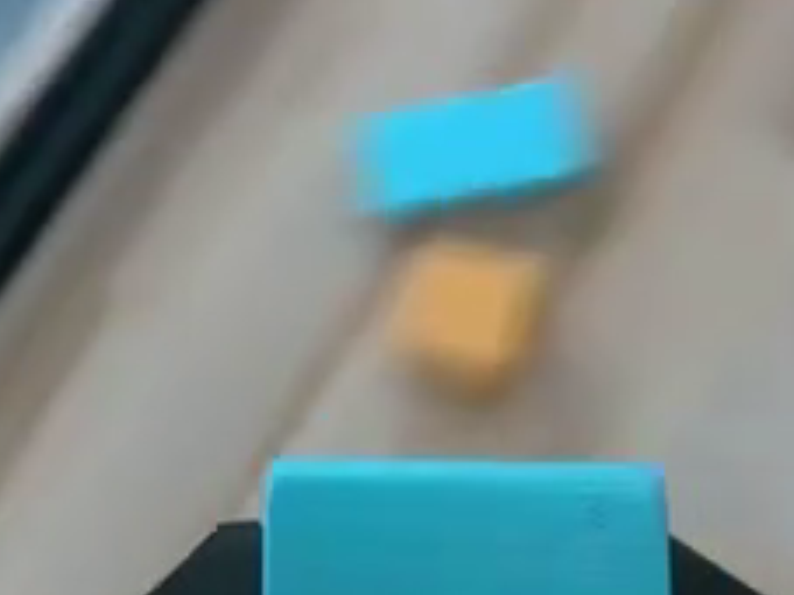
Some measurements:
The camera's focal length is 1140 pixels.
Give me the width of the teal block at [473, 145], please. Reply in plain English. Something like 3.2cm.
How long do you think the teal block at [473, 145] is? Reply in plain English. About 6.6cm, I think.
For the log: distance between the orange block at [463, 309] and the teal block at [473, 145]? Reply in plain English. Somewhere around 5.4cm.
